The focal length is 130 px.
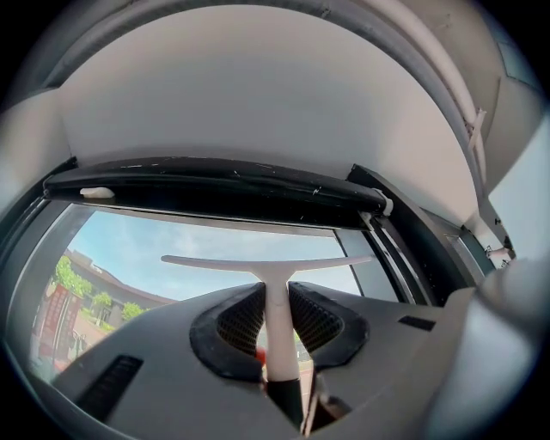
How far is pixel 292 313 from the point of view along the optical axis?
0.094 meters

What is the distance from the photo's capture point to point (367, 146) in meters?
0.223

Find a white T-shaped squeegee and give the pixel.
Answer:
(268, 263)

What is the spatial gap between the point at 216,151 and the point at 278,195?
186 mm

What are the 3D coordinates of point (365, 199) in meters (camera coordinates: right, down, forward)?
(0.116, -0.026, 0.148)

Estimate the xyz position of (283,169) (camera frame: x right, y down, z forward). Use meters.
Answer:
(0.008, -0.057, 0.141)

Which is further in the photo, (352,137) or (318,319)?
(352,137)

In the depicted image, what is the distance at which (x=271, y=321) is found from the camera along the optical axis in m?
0.091

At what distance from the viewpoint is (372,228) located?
0.154 m

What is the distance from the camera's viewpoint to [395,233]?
13.8 centimetres

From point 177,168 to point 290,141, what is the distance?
19.3 cm

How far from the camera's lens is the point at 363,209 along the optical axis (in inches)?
6.03

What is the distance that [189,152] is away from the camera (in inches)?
8.52

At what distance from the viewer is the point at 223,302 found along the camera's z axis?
0.068 m

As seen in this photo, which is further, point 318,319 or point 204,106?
point 204,106

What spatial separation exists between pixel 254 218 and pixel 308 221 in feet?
0.194

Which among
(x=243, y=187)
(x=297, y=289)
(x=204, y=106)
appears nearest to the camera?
(x=297, y=289)

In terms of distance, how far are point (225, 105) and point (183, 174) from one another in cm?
15.8
